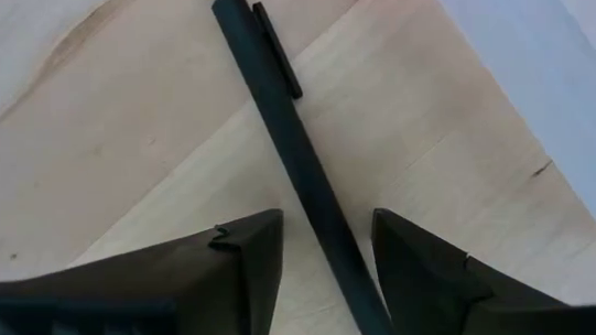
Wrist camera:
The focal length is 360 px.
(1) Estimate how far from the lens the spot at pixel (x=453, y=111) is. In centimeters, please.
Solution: It's 9.6 centimeters away.
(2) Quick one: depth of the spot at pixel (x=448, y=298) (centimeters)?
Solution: Close to 6.2 centimeters.
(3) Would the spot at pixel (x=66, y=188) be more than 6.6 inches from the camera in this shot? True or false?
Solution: false
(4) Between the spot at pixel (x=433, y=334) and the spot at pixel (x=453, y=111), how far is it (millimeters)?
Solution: roughly 57 millimeters
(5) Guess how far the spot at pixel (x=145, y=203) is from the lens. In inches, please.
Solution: Maybe 3.9 inches.
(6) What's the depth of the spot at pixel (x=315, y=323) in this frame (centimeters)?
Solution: Close to 10.3 centimeters.
